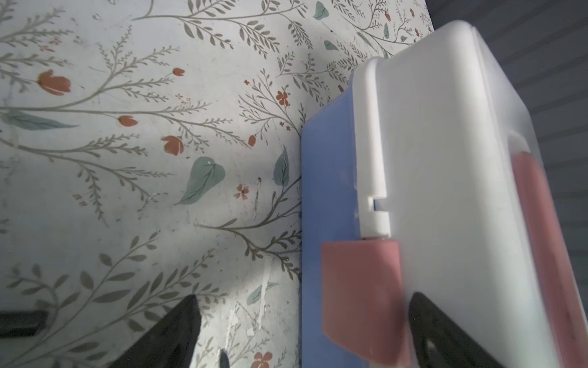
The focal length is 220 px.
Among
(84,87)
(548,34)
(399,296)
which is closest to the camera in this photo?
(399,296)

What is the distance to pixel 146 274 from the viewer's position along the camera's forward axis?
0.121 m

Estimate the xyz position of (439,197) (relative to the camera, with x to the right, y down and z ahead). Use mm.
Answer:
(63, 5, 95)

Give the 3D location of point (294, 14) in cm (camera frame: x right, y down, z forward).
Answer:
(0.1, -15.9, 22.3)

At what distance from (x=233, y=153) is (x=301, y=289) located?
0.105 m

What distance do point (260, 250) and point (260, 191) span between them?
0.038 m

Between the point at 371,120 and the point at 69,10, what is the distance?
16.9cm

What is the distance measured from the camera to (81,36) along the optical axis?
123 mm

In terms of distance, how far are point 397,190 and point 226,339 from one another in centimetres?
12.5

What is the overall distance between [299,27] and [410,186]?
0.197 meters

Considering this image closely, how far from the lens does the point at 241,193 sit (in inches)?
6.22

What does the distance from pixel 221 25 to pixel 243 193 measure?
12.3 centimetres

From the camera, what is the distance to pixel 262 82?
0.185 meters

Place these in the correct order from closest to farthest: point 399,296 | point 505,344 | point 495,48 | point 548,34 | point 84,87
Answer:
1. point 505,344
2. point 399,296
3. point 84,87
4. point 548,34
5. point 495,48

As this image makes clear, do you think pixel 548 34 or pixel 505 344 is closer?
pixel 505 344

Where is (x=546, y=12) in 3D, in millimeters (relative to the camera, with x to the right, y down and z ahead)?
(482, -306, 400)

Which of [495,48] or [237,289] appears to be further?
[495,48]

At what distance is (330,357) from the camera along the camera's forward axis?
0.134 meters

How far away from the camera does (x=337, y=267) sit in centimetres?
12.2

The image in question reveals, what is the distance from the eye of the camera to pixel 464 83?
91 mm

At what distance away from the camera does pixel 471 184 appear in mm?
86

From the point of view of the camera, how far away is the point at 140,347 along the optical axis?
0.070 meters
